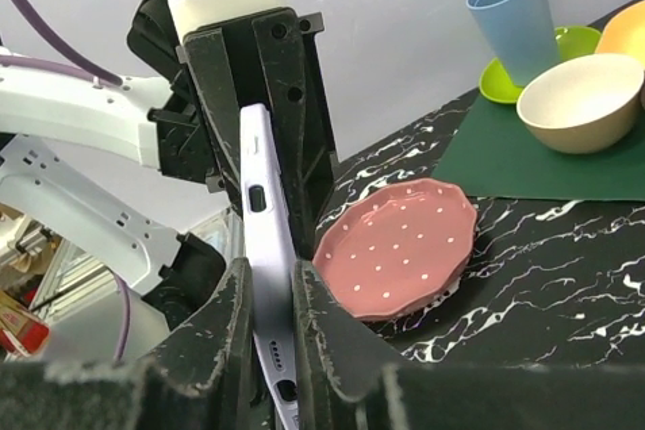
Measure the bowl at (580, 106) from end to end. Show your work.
Real span ≈ 11.1 cm
Edges: (517, 104), (638, 104)
Span in the image = 638 − 517 = 121 px
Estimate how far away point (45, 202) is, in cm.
49.5
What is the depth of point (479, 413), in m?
0.032
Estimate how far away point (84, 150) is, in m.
0.839
